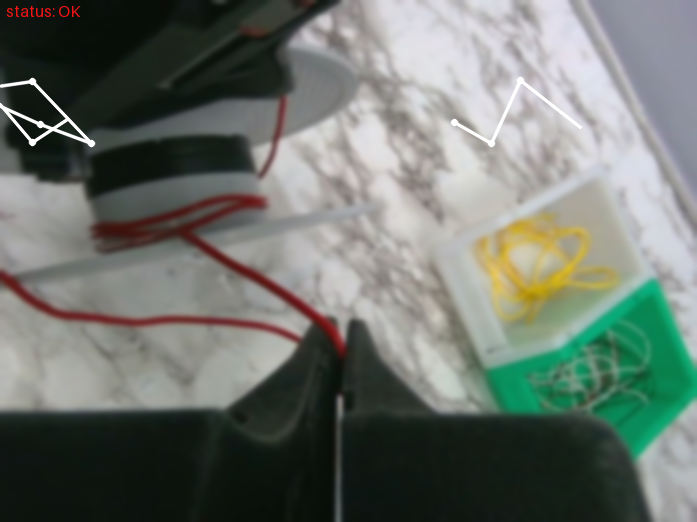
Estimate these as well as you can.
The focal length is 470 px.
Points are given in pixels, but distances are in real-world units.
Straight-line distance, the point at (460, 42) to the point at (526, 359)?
33.1 centimetres.

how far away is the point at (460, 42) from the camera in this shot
49.4 centimetres.

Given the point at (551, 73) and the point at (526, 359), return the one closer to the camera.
The point at (526, 359).

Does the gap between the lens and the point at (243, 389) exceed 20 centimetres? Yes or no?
Yes.

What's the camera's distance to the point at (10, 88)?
10.6 centimetres.

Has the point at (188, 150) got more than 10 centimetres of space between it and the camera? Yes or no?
Yes.

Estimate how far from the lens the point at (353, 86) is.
22.9 centimetres.

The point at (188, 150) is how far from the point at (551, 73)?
48.8 centimetres.

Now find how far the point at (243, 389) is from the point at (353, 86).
24.5 centimetres.

